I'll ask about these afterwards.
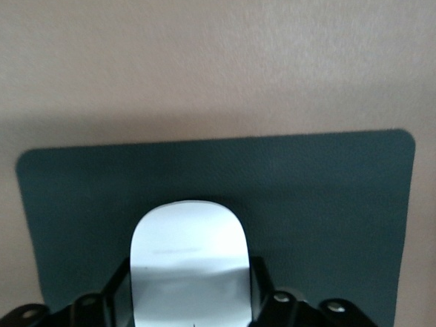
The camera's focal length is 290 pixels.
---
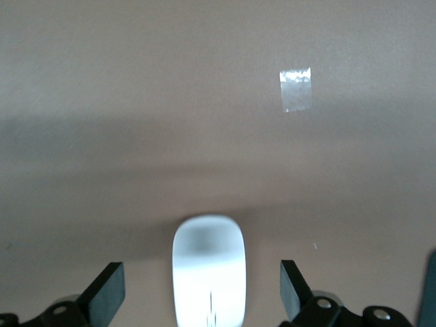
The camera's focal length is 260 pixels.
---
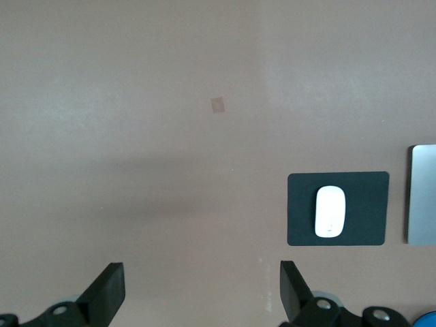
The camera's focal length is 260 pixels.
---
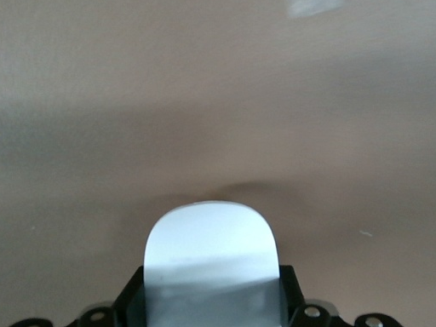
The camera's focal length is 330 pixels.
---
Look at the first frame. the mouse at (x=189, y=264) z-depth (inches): 5.5
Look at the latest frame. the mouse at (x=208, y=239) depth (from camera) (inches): 5.5
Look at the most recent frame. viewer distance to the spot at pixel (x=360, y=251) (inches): 7.1
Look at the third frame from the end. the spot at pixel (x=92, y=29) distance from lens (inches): 6.8
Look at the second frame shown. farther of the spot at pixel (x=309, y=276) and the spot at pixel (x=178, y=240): spot at pixel (x=309, y=276)
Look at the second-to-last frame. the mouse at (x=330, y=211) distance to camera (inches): 21.6
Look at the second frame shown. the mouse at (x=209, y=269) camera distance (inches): 8.3
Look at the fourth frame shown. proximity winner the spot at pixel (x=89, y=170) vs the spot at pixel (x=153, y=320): spot at pixel (x=153, y=320)
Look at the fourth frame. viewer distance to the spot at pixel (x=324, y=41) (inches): 6.0
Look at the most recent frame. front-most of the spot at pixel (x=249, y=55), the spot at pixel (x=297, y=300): spot at pixel (x=297, y=300)
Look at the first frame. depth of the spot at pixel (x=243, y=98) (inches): 5.5
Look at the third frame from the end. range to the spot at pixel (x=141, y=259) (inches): 8.7
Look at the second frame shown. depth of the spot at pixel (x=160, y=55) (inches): 7.2
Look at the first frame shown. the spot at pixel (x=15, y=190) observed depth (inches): 5.6
